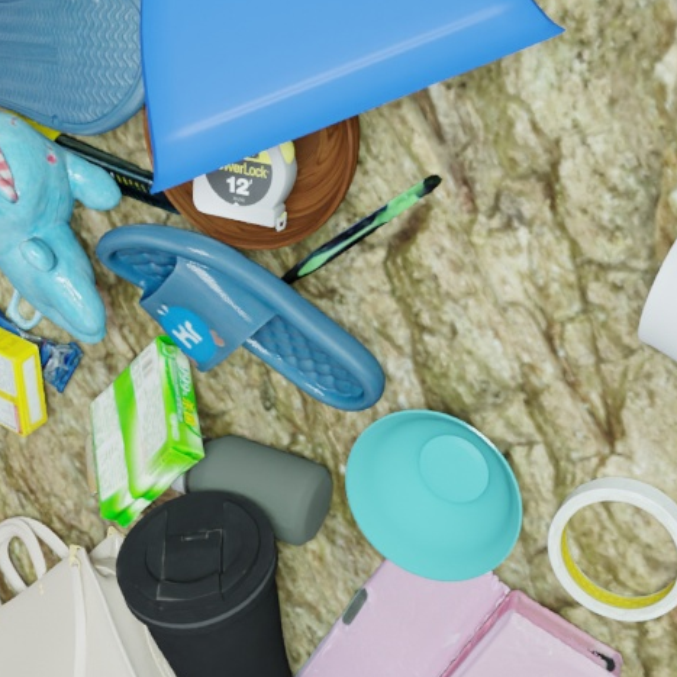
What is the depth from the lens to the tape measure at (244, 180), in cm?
81.4
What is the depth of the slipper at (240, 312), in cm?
87.0
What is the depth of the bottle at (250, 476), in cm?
94.2
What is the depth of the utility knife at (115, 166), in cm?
94.3
